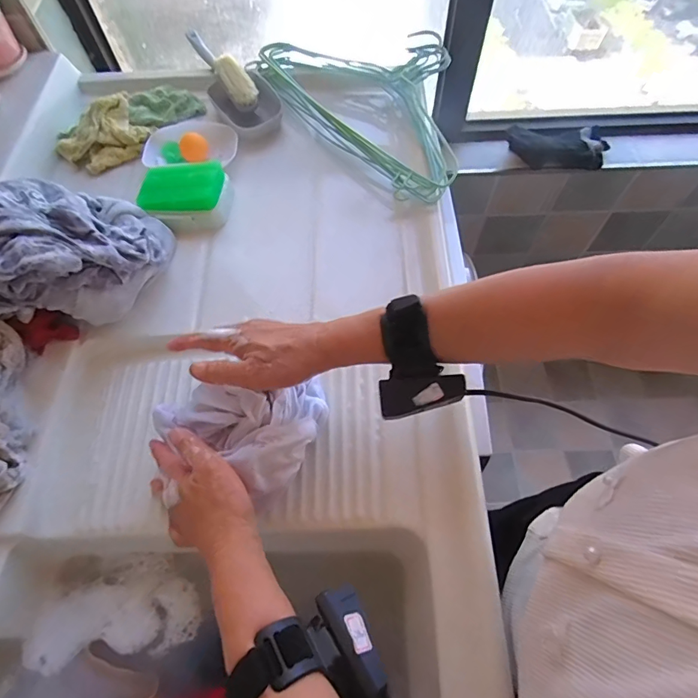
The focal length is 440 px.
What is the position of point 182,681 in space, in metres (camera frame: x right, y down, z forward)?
(-0.163, 0.327, 0.431)

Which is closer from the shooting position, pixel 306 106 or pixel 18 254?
pixel 18 254

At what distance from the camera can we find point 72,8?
706 millimetres

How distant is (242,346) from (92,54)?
0.73 meters

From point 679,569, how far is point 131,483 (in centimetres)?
44.9

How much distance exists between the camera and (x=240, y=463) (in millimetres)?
363

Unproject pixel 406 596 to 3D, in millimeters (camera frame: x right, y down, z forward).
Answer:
(60, 259, 457)

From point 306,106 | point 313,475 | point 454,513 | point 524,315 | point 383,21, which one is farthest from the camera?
point 383,21

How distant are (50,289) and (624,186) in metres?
1.05

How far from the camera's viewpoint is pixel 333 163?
2.028 ft

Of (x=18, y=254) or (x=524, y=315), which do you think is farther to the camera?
(x=18, y=254)

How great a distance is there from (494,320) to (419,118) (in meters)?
0.38

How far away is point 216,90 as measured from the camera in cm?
63.3

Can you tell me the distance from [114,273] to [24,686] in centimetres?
41.3

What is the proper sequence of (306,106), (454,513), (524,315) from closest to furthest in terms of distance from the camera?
(524,315), (454,513), (306,106)

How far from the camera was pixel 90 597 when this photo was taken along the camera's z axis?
45.5 cm

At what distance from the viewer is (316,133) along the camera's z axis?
24.60 inches

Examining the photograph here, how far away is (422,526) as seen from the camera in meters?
0.40

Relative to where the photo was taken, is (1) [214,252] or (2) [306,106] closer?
(1) [214,252]

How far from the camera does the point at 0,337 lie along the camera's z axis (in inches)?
17.94

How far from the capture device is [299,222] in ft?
1.86

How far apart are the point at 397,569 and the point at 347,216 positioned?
42.6 centimetres

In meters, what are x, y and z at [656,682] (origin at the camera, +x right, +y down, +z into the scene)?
(0.131, 0.141, 0.186)
